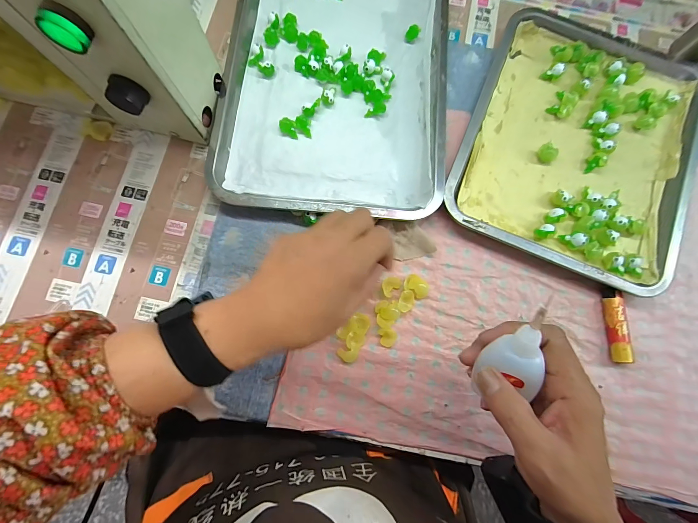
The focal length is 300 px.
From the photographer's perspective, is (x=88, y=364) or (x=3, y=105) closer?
(x=88, y=364)

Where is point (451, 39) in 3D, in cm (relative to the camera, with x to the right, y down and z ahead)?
(13.6, -29.5, 40.1)

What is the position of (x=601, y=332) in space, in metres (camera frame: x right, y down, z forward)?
(0.275, 0.078, 0.329)

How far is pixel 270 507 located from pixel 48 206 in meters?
0.392

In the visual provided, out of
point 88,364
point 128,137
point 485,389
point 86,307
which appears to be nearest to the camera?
point 88,364

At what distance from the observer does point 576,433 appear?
0.199m

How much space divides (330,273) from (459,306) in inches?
7.13

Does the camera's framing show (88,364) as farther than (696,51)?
No

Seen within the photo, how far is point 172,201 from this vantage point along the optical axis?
0.345 m

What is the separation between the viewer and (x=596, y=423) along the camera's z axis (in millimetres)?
201

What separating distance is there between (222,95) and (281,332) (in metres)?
0.294

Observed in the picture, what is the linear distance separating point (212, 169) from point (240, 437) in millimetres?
298

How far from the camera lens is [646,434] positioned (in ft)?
1.014

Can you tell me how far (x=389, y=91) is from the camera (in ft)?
1.234

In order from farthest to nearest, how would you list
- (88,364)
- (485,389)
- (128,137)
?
(128,137)
(485,389)
(88,364)

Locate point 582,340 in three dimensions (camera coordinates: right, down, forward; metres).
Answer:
(0.253, 0.085, 0.327)

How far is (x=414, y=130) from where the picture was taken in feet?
1.206

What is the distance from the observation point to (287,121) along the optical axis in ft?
1.158

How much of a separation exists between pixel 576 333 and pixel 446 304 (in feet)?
0.469

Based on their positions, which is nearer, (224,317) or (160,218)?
(224,317)

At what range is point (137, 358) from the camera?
190 mm

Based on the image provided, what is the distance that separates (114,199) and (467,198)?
40.4cm

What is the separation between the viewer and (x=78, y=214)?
33.7cm
